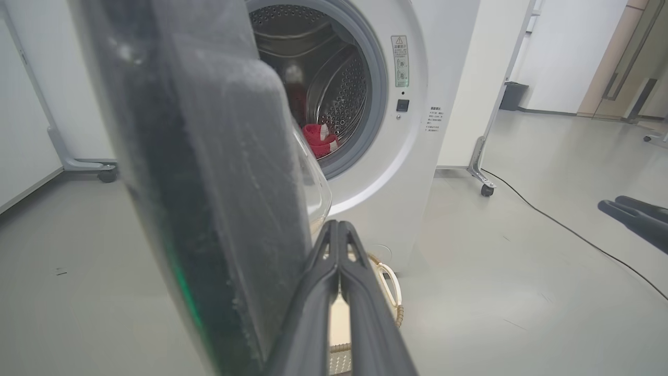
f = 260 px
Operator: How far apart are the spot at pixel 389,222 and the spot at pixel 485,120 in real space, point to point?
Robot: ~88 centimeters
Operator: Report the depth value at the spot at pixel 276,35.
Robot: ~63 centimeters
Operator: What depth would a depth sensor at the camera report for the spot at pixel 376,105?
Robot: ~45 centimeters
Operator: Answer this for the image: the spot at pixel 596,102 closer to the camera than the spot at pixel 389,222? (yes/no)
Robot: No
